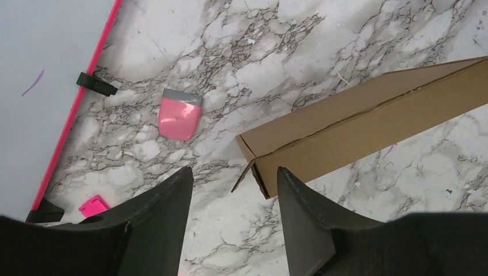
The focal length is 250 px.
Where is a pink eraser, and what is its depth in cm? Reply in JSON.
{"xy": [180, 108], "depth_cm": 26.6}
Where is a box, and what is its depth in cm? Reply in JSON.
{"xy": [368, 117], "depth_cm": 17.2}
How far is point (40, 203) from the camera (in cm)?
27.0
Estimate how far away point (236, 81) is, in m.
0.29
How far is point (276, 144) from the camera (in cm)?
18.2
